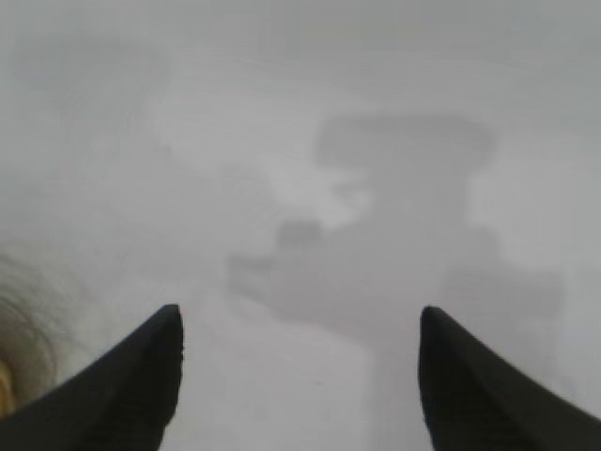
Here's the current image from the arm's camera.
Relative to the camera, the spot at (230, 166) sits at a depth of 25.9 cm.
Seen from the camera, the spot at (523, 41) lies at a depth of 23.4 cm.
Straight-line distance, the spot at (230, 166) to the spot at (577, 141): 17.3 cm.
The spot at (577, 141) is at a depth of 23.2 cm.
